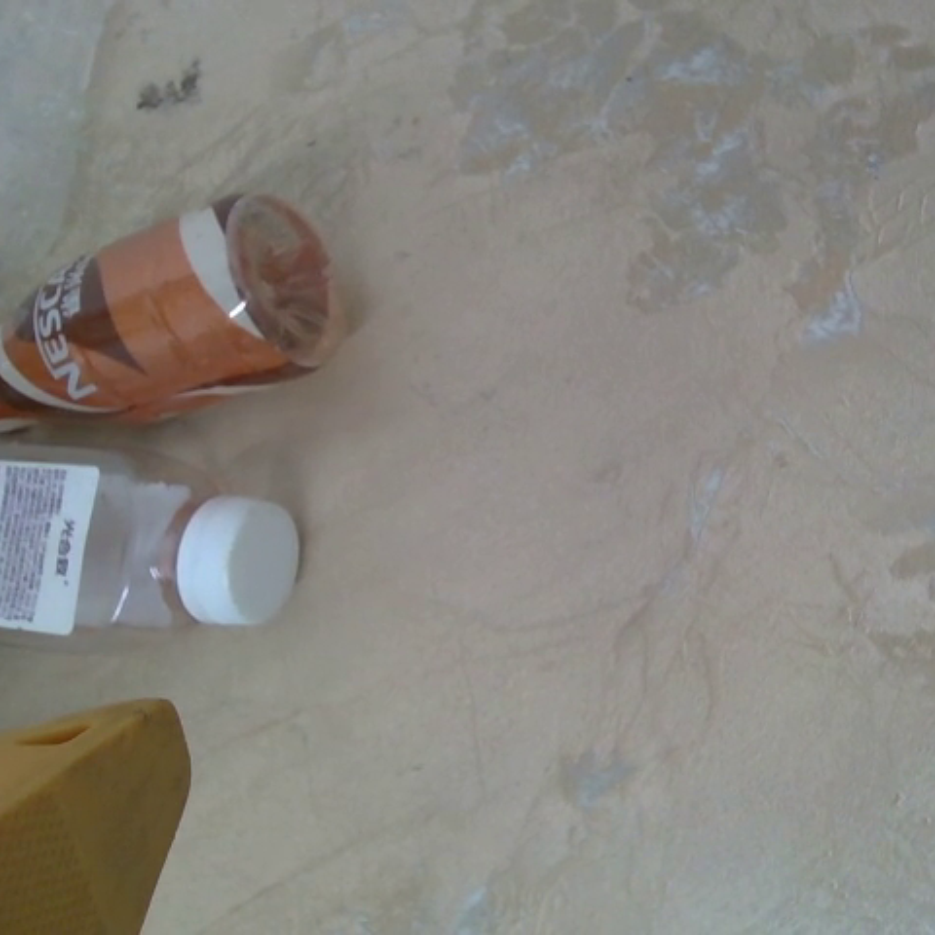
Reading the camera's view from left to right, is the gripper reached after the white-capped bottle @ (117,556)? Yes.
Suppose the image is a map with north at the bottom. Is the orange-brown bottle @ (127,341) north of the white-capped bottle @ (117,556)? No.
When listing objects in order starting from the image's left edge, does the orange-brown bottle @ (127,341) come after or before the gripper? Before.
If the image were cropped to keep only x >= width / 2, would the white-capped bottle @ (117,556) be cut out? Yes.
